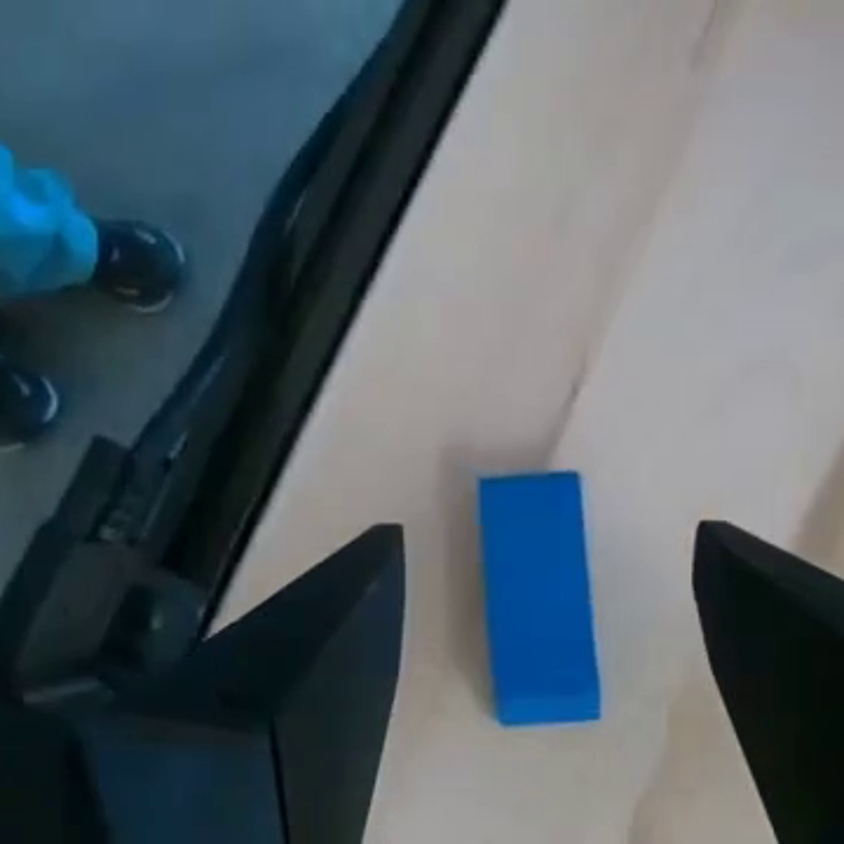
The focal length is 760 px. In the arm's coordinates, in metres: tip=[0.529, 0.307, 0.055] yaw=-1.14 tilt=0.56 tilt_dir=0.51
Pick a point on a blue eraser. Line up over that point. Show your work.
Blue eraser: at (540, 596)
Where the gripper would land: (552, 558)
Gap right in the picture ≈ -0.002 m
Gap up in the picture ≈ -0.008 m
Picture right, in the arm's axes = (cos(yaw), sin(yaw)) = (cos(-1.14), sin(-1.14)) = (0.418, -0.909)
Picture up, in the arm's axes = (-sin(yaw), cos(yaw)) = (0.909, 0.418)
Move = gap right × picture right + gap up × picture up = -0.002 × (0.418, -0.909) + (-0.008) × (0.909, 0.418) = (-0.008, -0.002) m
Target = tip + move = (0.529, 0.307) + (-0.008, -0.002) = (0.521, 0.305) m
Distance to move = √((-0.008)² + (-0.002)²) = 0.008 m
Lined up before the move (within 0.02 m)? 0.008 < 0.02, so yes
